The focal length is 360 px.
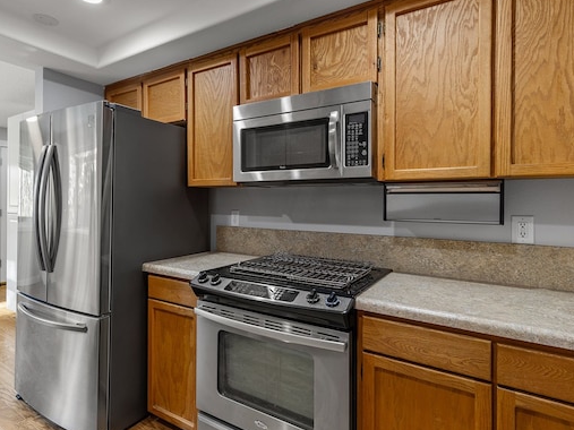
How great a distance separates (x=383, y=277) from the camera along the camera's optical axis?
1797mm

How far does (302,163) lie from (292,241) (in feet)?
2.11

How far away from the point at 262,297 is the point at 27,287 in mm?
1592

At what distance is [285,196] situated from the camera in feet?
7.73

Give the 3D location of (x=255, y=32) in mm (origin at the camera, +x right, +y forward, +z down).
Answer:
(-179, 1993, -1027)

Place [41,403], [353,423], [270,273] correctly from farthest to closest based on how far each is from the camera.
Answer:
[41,403]
[270,273]
[353,423]

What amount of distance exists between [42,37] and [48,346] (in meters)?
1.86

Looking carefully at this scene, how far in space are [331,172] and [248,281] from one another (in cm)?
65

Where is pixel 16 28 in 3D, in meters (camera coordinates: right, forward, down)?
(-1.57, 2.00, -1.08)

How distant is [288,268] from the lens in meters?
1.83

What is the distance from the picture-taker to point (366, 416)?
144cm

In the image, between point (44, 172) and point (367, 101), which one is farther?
point (44, 172)

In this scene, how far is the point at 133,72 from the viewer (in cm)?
256

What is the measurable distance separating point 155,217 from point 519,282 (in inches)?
75.1

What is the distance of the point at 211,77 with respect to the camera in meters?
2.23

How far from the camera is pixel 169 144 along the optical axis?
7.32 feet

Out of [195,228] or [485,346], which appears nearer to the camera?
[485,346]

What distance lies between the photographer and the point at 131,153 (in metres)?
1.97

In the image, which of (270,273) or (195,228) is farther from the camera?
(195,228)

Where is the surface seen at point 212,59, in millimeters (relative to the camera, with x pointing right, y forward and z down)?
(-471, 2223, -979)

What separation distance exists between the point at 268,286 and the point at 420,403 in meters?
0.71

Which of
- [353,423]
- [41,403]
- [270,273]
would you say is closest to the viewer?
[353,423]

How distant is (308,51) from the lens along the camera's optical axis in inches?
74.3
